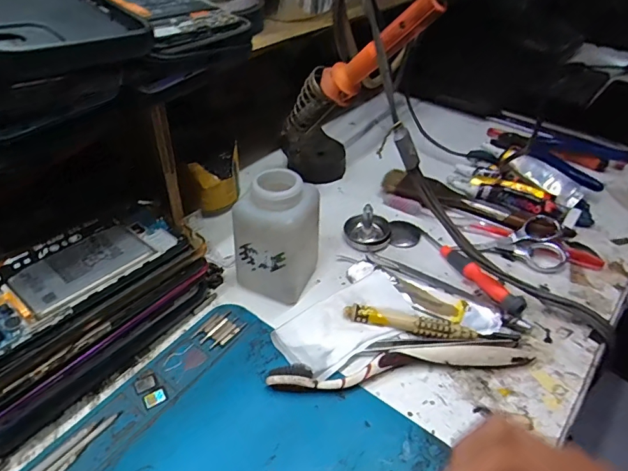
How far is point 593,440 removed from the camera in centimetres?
107.9

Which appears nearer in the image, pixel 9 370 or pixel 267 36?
pixel 9 370

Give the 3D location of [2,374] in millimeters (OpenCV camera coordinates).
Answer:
(-162, 72, 215)

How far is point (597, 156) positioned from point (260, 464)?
0.483 m

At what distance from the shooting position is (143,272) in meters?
0.265

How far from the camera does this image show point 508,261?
393 mm

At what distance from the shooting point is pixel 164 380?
28.5 cm

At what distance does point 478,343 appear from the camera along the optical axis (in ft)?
1.023

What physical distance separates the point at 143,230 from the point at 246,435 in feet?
0.485

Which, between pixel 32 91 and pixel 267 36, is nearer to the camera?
pixel 32 91

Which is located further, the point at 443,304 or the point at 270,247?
the point at 443,304

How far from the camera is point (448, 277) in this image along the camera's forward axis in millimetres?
371

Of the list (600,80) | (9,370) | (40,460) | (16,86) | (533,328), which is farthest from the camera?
(600,80)

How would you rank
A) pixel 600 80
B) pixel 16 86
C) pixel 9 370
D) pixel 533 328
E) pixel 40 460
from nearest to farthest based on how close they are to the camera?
pixel 16 86 < pixel 9 370 < pixel 40 460 < pixel 533 328 < pixel 600 80

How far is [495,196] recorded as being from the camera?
439mm

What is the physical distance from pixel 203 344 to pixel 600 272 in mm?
326

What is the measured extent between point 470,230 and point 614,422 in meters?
0.977

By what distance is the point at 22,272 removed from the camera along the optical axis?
24.5 cm

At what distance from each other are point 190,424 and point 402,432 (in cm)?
12.9

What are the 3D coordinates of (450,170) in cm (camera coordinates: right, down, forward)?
(14.7, -7.1, 49.4)

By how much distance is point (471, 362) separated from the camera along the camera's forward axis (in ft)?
0.992

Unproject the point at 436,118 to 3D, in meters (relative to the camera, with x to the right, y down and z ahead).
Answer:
(0.168, -0.162, 0.625)

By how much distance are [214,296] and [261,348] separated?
6.3 cm
